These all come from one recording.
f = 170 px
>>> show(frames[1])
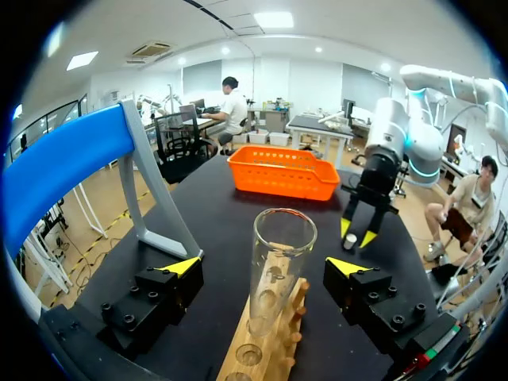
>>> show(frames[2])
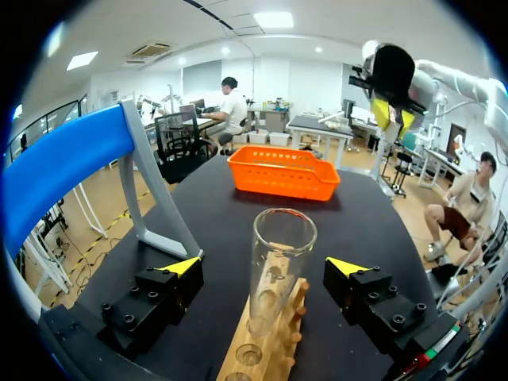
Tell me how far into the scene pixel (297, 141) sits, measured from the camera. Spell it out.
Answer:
One hundred seventy-one centimetres
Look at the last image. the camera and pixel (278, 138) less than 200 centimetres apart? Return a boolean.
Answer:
False
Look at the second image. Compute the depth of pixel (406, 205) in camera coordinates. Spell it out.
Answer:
One hundred seventy-four centimetres
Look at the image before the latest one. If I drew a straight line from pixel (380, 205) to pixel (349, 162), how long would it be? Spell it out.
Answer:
Three hundred thirteen centimetres
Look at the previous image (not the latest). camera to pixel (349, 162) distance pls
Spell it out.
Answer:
Two hundred ninety-three centimetres
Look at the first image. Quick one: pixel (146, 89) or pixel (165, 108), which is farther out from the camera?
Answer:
Pixel (146, 89)
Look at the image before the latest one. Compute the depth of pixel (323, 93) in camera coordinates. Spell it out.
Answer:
Three hundred ninety-eight centimetres
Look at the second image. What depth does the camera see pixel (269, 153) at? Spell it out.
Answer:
Fifty-two centimetres
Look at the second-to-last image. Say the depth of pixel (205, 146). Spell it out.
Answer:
One hundred fifty-three centimetres
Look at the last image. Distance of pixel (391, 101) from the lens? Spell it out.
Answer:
Seventeen centimetres
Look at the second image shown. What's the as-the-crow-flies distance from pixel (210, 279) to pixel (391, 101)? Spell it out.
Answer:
Forty-one centimetres
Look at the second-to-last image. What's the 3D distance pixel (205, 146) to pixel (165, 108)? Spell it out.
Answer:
One hundred thirty-nine centimetres
